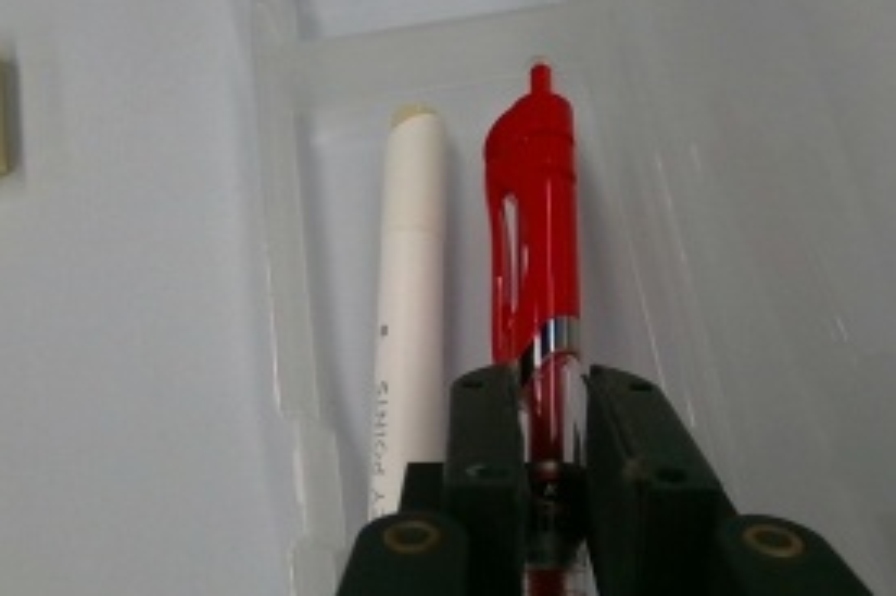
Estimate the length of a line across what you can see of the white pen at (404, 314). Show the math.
Physical size ≈ 1.1 cm
Opposite edges: (380, 313), (442, 316)
Size in pixels = √((442 − 380)² + (316 − 313)²) = 62 px
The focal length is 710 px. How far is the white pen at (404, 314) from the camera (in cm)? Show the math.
Distance from the camera = focal length × physical size ÷ size in pixels = 710 × 1.1 ÷ 62 = 12.6 cm
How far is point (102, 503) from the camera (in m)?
0.14
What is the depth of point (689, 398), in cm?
13.8
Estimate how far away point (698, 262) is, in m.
0.15
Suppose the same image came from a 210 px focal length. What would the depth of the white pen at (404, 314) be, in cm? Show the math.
Distance from the camera = focal length × physical size ÷ size in pixels = 210 × 1.1 ÷ 62 = 3.7 cm
